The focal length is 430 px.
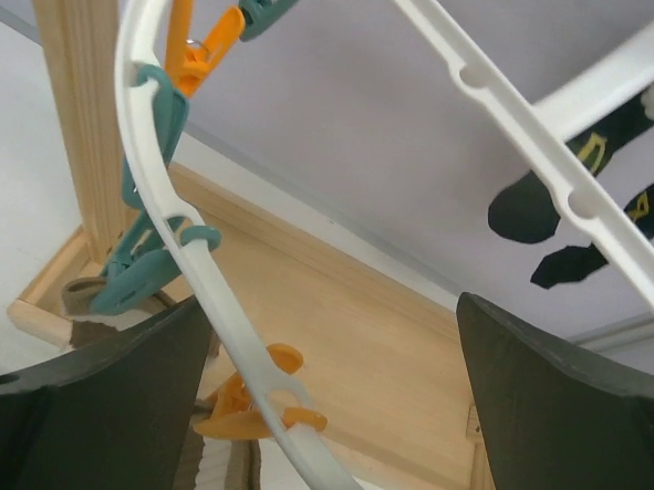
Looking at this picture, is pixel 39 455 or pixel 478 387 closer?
pixel 39 455

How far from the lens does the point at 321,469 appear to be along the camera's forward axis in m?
0.108

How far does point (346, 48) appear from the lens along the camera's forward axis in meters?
0.475

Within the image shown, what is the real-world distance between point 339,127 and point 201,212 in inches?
8.28

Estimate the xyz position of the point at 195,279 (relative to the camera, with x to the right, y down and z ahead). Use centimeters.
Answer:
(-3.9, 1.0, 12.7)

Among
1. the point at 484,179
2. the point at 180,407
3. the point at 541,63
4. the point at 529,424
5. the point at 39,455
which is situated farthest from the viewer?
the point at 484,179

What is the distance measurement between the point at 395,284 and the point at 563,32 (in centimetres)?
34.4

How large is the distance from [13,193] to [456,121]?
0.514m

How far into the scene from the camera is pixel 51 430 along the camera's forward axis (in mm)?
68

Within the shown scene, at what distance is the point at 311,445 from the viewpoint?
0.110 meters

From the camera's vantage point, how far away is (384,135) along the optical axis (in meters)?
0.540

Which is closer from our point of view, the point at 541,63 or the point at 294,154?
the point at 541,63

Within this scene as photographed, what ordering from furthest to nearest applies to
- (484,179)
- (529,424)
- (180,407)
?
1. (484,179)
2. (180,407)
3. (529,424)

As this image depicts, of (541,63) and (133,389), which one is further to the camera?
(541,63)

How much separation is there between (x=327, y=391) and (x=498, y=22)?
439mm

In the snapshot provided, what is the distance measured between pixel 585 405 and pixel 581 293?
2.111 ft

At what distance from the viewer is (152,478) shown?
0.104 metres

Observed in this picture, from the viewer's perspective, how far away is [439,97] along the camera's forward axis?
47.9cm

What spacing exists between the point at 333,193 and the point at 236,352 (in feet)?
1.770

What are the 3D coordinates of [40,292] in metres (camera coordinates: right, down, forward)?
(-0.274, 0.046, 0.414)

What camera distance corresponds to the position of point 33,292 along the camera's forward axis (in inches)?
16.18

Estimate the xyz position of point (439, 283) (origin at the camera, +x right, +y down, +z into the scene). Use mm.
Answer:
(183, 63, 693)

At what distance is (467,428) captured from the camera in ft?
1.873
